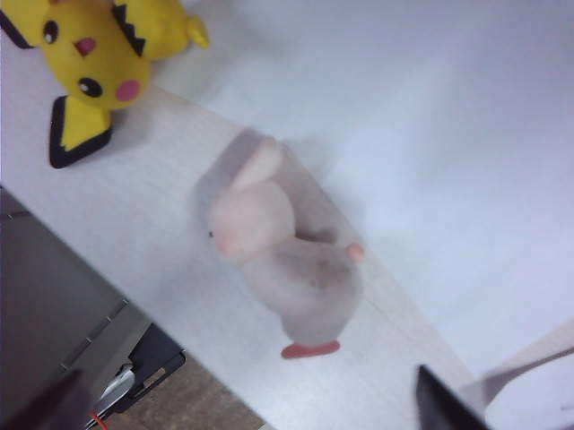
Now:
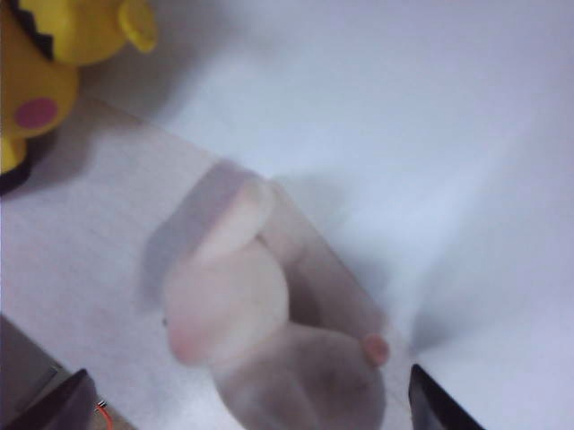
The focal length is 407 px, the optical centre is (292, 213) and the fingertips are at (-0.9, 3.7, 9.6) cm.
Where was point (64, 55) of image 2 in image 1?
[149, 53]
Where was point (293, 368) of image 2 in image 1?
[299, 257]
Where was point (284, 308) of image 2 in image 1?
[292, 224]
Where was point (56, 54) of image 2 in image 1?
[145, 52]
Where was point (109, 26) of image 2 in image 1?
[182, 33]
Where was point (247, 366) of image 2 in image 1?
[268, 258]
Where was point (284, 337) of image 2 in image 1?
[292, 241]
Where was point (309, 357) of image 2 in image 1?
[310, 252]
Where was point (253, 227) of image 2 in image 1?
[271, 166]
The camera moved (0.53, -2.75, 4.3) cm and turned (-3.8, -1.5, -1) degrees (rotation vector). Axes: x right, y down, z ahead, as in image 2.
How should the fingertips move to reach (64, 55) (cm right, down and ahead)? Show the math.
Match in image 1: (149, 53)
Lens distortion: small
Corrected for the turn = (149, 53) rotated by (3.8, 1.5, 1) degrees = (160, 20)
Parallax in x = 160 − 64 = 96 px
Pixels from centre = 160 − 292 = -132 px
Depth = (focal length × move right − pixels from centre × move ahead) ÷ parallax = (407 × 0.53 − (-132) × 4.3) ÷ 96 = (215.71 − (-567.6)) ÷ 96 = 783.31 ÷ 96 = 8.2 cm
Right of the camera = (x − centre x) × depth ÷ focal length = (64 − 292) × 8.2 ÷ 407 = -4.6 cm
Down from the camera = (y − centre y) × depth ÷ focal length = (55 − 213) × 8.2 ÷ 407 = -3.2 cm
From the fingertips = (right, down, depth) − fingertips = (-4.6, -3.2, 8.2) − (-0.9, 3.7, 9.6) = (-3.7, -6.9, -1.4) cm
Between the fingers? no
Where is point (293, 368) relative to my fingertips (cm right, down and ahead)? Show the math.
Match in image 1: (299, 257)
Lens distortion: small
Corrected for the turn = (299, 257) rotated by (3.8, 1.5, 1) degrees = (309, 230)
Parallax in y = 230 − 368 = -138 px
Pixels from centre = 230 − 213 = 17 px
Depth = (focal length × move down − pixels from centre × move ahead) ÷ parallax = (407 × (-2.75) − 17 × 4.3) ÷ (-138) = (-1119.25 − 73.1) ÷ (-138) = -1192.35 ÷ (-138) = 8.6 cm
Right of the camera = (x − centre x) × depth ÷ focal length = (293 − 292) × 8.6 ÷ 407 = 0.0 cm
Down from the camera = (y − centre y) × depth ÷ focal length = (368 − 213) × 8.6 ÷ 407 = 3.3 cm
From the fingertips = (right, down, depth) − fingertips = (0.0, 3.3, 8.6) − (-0.9, 3.7, 9.6) = (0.9, -0.4, -1.0) cm
Between the fingers? yes
